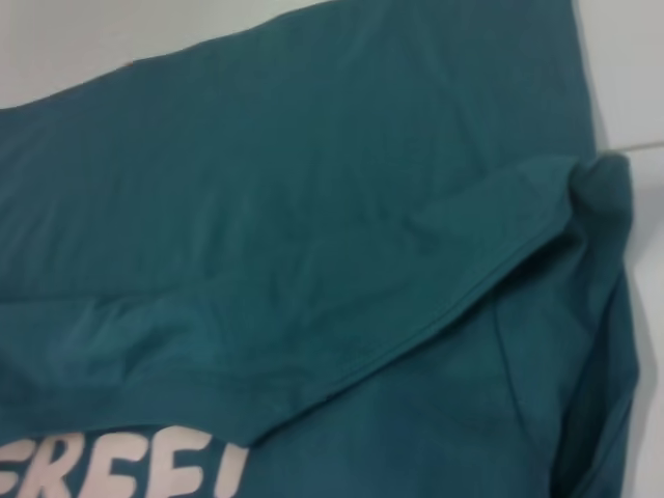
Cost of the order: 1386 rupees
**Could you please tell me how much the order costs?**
1386 rupees

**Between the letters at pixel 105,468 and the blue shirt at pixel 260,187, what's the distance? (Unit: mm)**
Roughly 189 mm in a straight line.

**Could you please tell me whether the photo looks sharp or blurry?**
The photo looks rather soft and blurry.

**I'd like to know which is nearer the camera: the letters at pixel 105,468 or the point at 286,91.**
The letters at pixel 105,468 is closer to the camera.

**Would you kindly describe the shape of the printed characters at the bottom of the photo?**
Chunky, rounded capital letters

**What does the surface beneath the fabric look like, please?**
A plain, whitish surface

